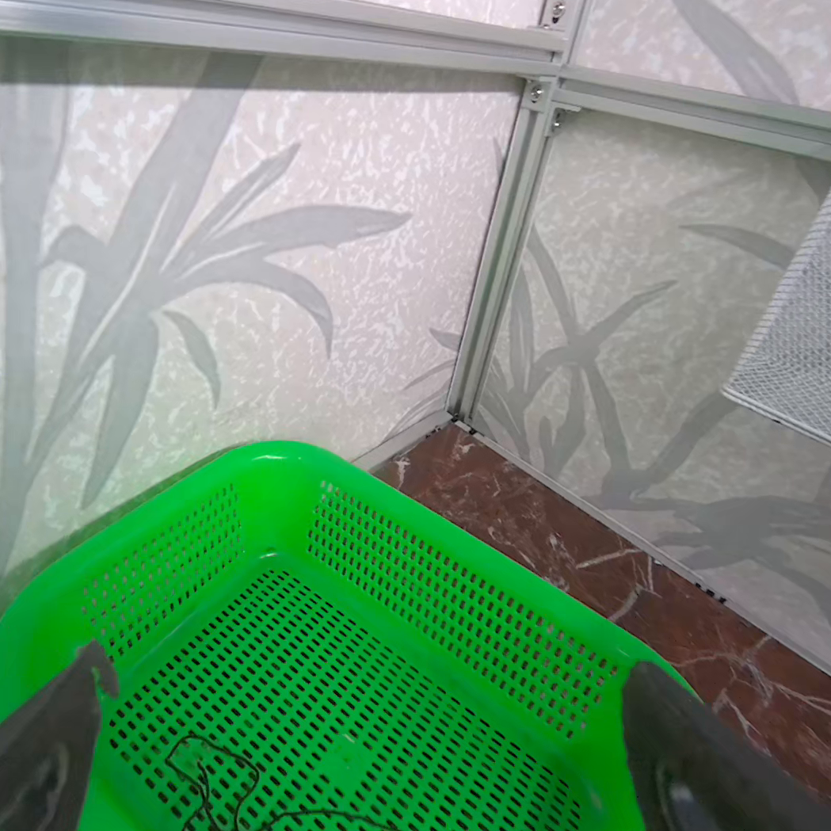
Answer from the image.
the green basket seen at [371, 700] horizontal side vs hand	right
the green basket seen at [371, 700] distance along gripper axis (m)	0.19
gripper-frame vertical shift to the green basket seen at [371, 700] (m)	down: 0.27
